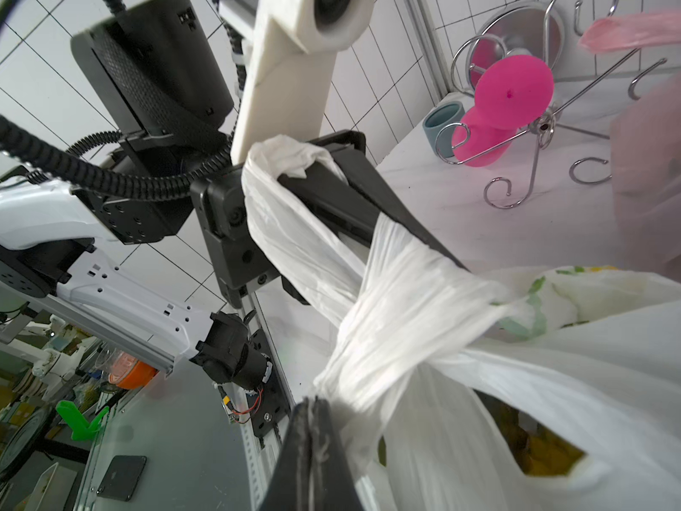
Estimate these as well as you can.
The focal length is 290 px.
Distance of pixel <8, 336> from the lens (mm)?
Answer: about 608 mm
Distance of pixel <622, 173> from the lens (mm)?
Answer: about 335 mm
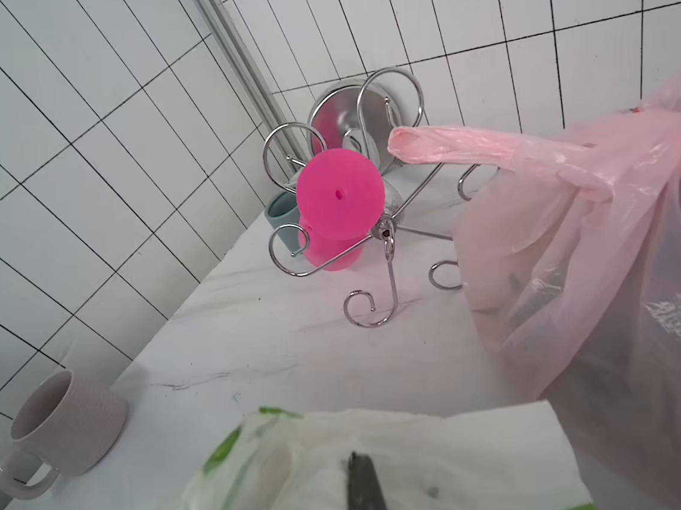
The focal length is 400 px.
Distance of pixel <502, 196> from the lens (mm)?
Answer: about 297 mm
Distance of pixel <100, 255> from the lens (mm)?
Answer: about 627 mm
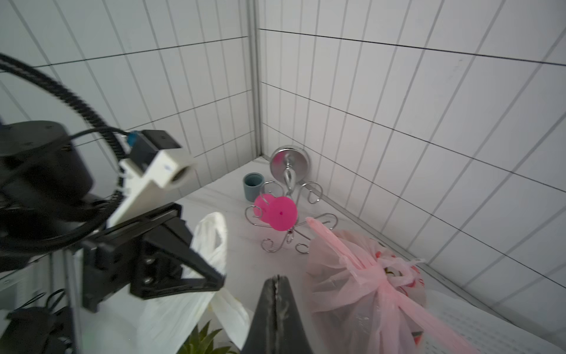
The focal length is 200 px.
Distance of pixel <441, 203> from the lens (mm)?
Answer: about 465 mm
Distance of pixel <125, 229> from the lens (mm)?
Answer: about 177 mm
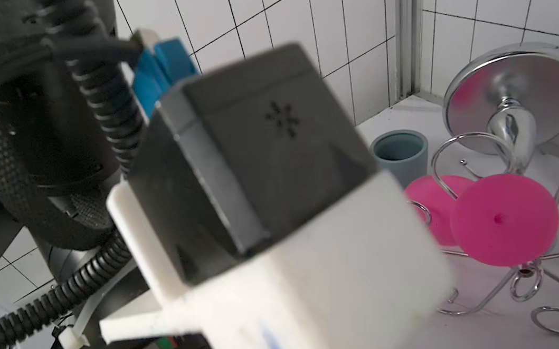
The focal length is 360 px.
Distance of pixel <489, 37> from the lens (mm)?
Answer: about 687 mm
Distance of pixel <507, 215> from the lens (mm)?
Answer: about 375 mm
